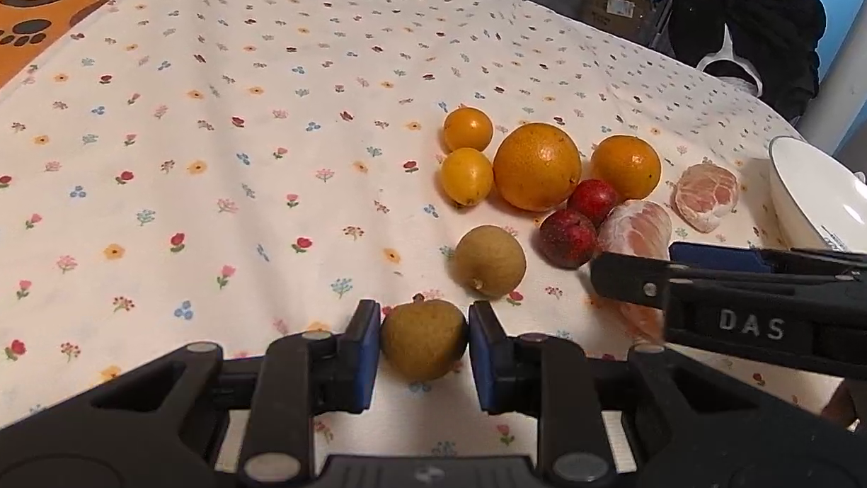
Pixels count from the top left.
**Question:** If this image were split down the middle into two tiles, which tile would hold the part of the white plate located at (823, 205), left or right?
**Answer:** right

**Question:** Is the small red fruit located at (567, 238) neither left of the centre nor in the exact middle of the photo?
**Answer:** yes

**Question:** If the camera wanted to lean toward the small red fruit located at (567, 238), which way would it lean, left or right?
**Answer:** right

